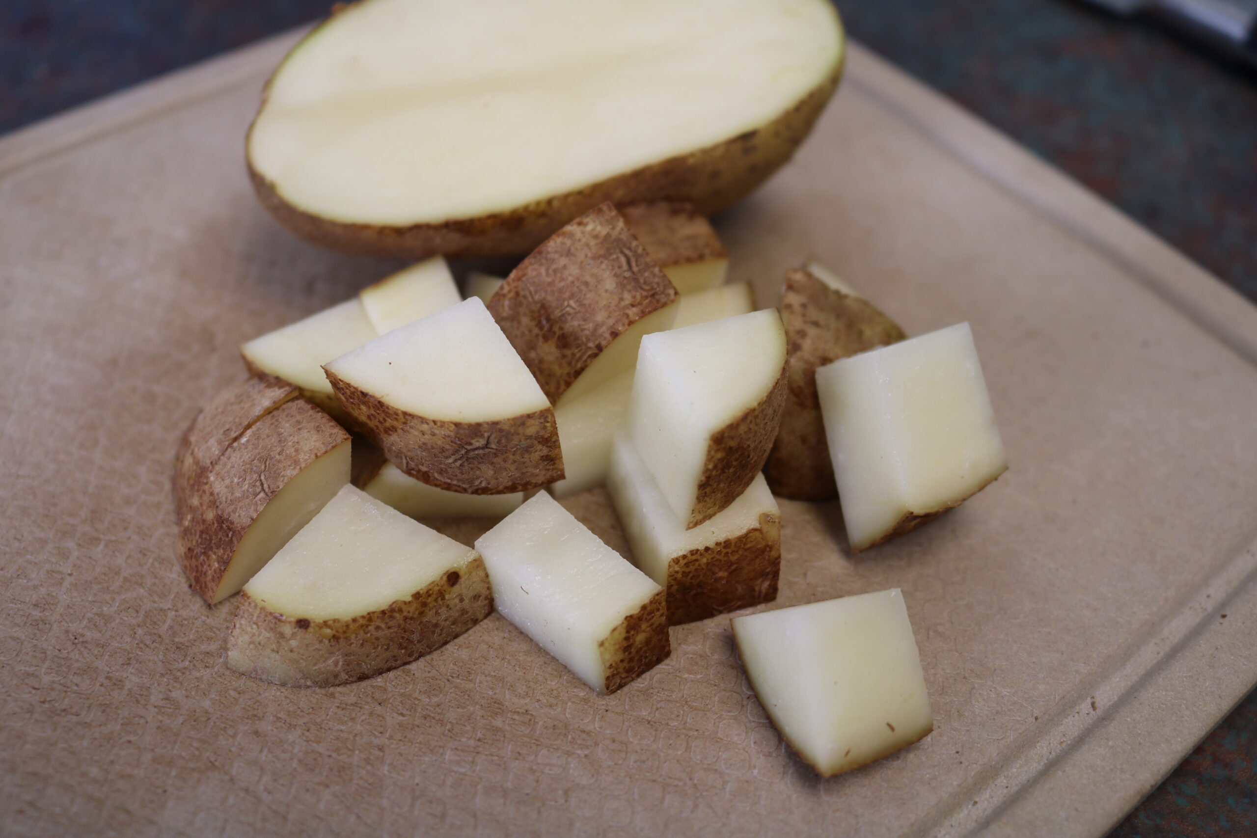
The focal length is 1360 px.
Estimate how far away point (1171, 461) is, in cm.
23.3
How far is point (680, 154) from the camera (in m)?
0.23
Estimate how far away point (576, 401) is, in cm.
21.6
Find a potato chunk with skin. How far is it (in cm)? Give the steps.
Position in the image: (356, 597)
Opposite edges: (228, 639), (479, 557)
Span in pixels = √((479 − 228)² + (639 − 557)²) = 264 px
Actual span ≈ 3.8 cm
Distance from the camera = focal length × actual span / span in pixels = 1360 × 3.8 / 264 = 19.6 cm
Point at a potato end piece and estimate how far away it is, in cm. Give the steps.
Position in the image: (357, 636)
Opposite edges: (229, 663), (490, 603)
Span in pixels = √((490 − 229)² + (663 − 603)²) = 268 px
Actual span ≈ 3.8 cm
Distance from the camera = focal length × actual span / span in pixels = 1360 × 3.8 / 268 = 19.3 cm
